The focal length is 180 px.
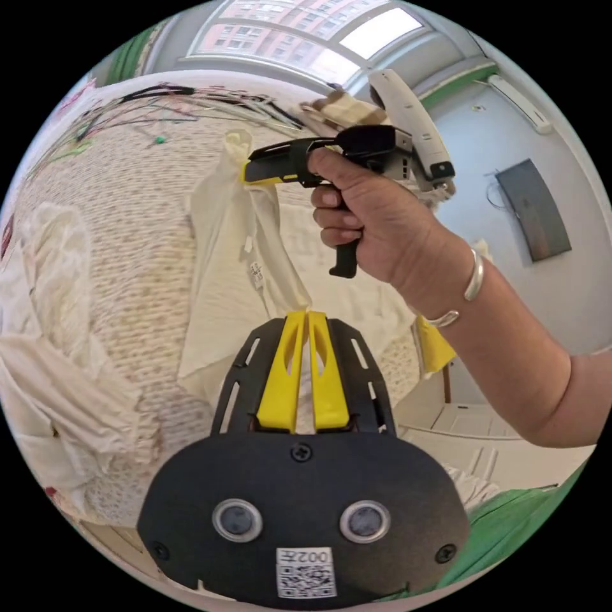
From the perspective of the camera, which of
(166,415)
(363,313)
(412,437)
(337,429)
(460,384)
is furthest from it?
(460,384)

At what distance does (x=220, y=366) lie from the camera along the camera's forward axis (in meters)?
0.257

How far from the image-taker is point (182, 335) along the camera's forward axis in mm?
238

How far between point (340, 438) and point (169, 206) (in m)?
0.422

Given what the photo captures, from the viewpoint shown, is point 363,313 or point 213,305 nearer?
point 213,305

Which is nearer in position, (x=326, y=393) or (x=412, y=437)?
(x=326, y=393)

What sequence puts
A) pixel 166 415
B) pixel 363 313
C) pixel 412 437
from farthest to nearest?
pixel 412 437 → pixel 363 313 → pixel 166 415

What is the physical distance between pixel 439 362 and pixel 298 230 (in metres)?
0.599

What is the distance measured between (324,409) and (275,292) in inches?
10.69

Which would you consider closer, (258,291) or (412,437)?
(258,291)

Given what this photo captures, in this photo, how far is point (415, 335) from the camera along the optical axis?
0.550m

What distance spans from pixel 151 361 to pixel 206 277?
164mm

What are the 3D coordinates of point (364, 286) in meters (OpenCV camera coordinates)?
(0.148, -0.067, 0.459)

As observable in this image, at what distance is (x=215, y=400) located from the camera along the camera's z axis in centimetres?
24.0

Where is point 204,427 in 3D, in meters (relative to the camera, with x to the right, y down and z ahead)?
(-0.165, 0.181, 0.218)

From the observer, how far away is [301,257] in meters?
0.376

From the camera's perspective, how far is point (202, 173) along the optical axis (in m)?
0.285

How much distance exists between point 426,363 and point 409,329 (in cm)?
14.4

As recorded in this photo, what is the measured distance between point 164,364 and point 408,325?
0.642 meters

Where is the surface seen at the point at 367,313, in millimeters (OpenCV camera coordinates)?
(150, 5, 445)

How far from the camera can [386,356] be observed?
45.6 centimetres

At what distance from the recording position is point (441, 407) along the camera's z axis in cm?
200.0

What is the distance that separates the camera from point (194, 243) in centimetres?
27.3
